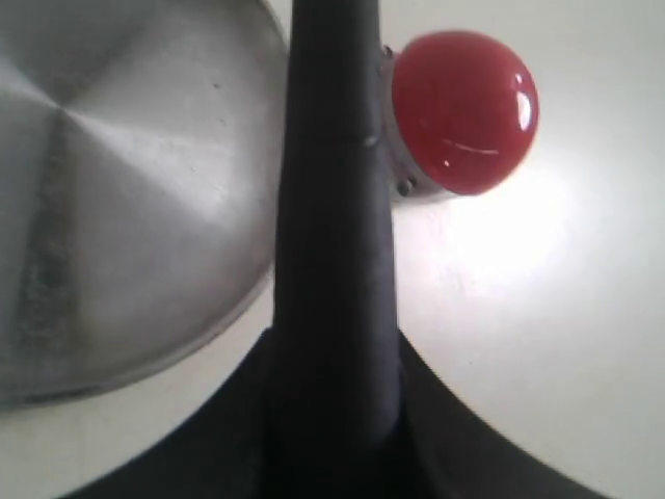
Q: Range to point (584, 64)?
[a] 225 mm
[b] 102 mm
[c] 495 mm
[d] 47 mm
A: c
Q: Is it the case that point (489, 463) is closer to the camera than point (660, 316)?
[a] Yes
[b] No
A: a
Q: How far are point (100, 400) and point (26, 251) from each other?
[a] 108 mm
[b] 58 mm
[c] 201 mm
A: b
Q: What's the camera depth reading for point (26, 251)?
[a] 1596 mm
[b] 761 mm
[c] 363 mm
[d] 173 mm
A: d
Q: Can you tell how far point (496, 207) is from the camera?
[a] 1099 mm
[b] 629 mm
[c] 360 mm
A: c
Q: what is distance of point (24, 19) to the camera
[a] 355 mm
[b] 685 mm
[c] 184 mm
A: c
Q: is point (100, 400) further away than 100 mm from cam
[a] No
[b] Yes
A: b
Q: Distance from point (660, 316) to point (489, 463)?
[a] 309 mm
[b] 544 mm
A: b
